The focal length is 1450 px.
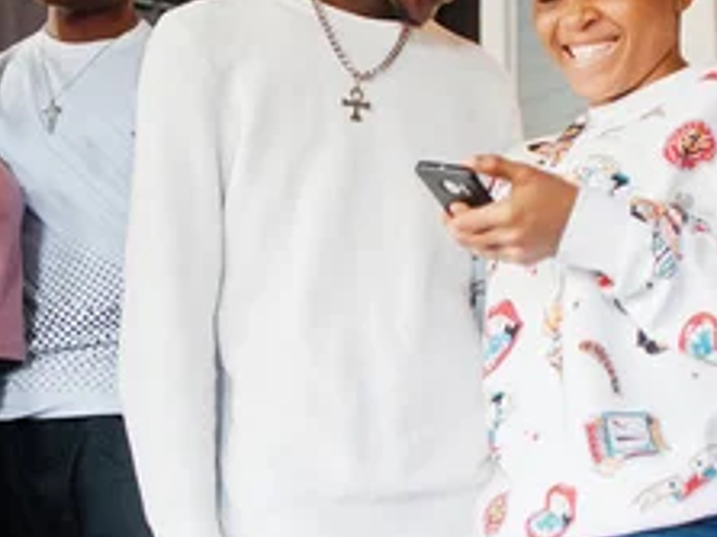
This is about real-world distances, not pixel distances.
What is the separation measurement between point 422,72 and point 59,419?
0.40 m

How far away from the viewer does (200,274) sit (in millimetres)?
1046

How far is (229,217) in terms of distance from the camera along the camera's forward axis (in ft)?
3.52

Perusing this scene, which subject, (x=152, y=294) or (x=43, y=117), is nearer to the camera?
(x=152, y=294)

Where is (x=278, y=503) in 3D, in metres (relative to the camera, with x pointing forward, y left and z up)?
(1.00, 0.06, -0.16)

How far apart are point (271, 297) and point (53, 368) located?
0.23m

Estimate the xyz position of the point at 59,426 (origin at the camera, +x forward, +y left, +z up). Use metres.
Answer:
(1.16, 0.24, -0.13)

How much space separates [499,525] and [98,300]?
0.41 m

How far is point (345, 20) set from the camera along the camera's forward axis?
1152mm

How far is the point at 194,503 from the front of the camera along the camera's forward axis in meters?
0.99

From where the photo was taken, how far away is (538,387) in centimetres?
103

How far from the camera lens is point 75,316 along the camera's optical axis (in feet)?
3.97

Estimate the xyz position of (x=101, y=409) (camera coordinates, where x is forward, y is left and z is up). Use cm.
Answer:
(116, 21, -11)

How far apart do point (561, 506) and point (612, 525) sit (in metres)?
0.04

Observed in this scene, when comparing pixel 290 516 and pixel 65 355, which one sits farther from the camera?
pixel 65 355

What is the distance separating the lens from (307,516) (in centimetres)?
100

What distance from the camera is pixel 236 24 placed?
112 cm

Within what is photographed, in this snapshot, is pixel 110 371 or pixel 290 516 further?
pixel 110 371

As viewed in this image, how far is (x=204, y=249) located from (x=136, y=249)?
0.16ft

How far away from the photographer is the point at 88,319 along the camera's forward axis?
121 centimetres

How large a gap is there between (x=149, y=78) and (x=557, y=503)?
1.43ft
